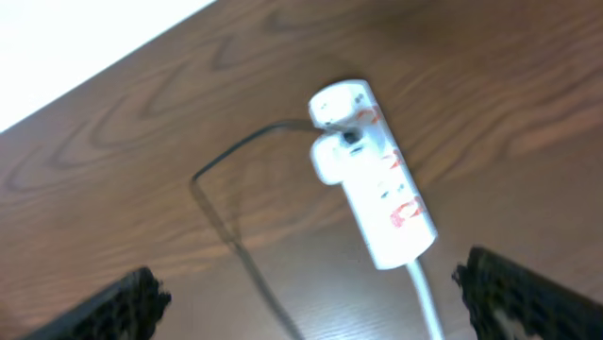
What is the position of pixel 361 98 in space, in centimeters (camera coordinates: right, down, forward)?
(6.6, -7.8, 33.6)

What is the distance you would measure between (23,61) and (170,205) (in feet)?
0.935

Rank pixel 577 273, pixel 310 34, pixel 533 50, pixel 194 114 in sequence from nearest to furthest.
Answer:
pixel 577 273 → pixel 533 50 → pixel 310 34 → pixel 194 114

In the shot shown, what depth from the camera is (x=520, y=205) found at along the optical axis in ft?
1.010

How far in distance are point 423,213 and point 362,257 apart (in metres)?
0.084

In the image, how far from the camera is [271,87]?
1.296 ft

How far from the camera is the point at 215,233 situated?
40.4 cm

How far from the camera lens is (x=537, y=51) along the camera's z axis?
0.313 metres

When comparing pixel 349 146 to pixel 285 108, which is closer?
pixel 349 146

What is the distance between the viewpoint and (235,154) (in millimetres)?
403

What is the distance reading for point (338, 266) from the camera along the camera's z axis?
13.98 inches

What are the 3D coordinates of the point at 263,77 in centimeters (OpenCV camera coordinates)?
(-4.9, -12.0, 39.9)

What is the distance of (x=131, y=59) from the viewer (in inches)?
18.37

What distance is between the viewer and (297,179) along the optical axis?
376 millimetres

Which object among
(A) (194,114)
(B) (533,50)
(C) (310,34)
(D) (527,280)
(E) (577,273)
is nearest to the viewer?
(D) (527,280)

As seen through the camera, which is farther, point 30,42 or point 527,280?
point 30,42

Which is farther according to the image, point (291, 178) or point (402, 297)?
point (291, 178)

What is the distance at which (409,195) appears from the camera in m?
0.317

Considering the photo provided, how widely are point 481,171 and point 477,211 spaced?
0.137ft

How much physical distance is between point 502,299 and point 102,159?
0.536 metres

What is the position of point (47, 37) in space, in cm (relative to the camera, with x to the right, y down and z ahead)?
(-33.5, -17.5, 39.6)

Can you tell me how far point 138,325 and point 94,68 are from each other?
52.5 cm

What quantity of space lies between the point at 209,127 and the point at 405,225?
28.0 centimetres
